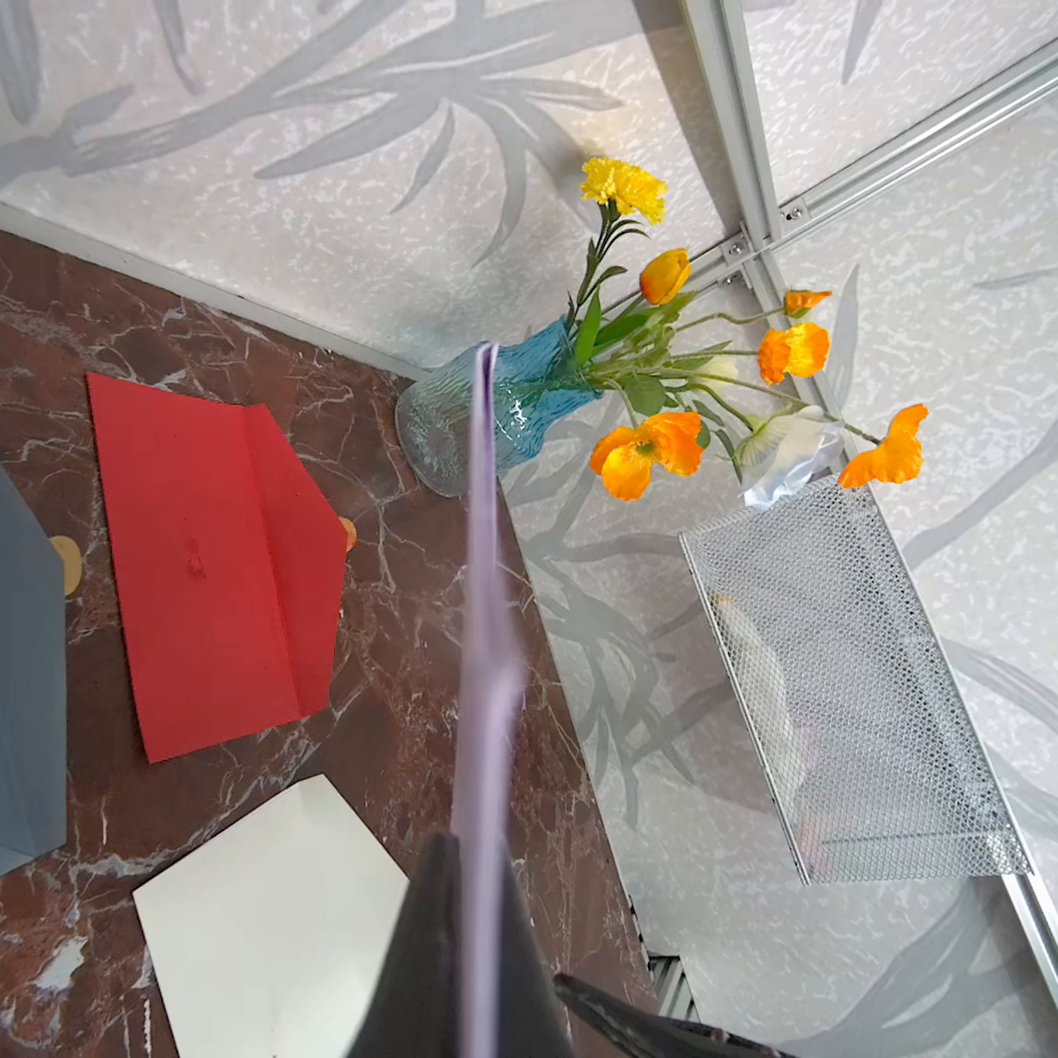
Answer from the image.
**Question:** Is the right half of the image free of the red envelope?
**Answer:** yes

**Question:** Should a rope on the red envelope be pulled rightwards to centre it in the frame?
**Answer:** yes

